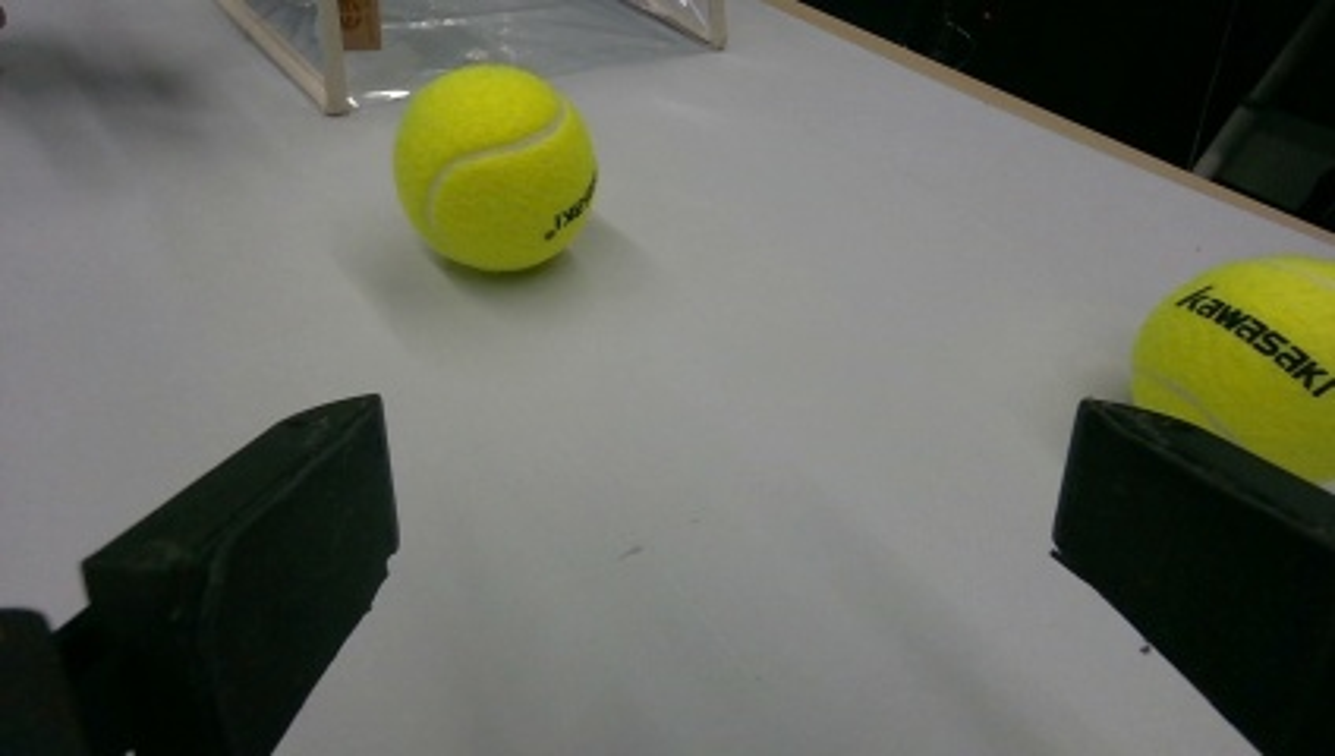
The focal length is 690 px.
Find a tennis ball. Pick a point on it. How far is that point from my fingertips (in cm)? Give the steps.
Where the fingertips would meet: pixel (720, 417), depth ≈ 11.2 cm
Tennis ball: pixel (492, 146), depth ≈ 20.1 cm
Ahead = object depth − fingertip depth = 20.1 − 11.2 = 8.9 cm
Right of the fingertips ≈ -6.0 cm
Down from the fingertips ≈ -7.4 cm
Total distance = √(ahead² + right² + down²) = √(8.9² + (-6.0)² + (-7.4)²) = 13.0 cm
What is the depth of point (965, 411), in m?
0.224
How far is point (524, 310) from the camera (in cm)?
23.4
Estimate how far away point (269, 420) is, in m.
0.188
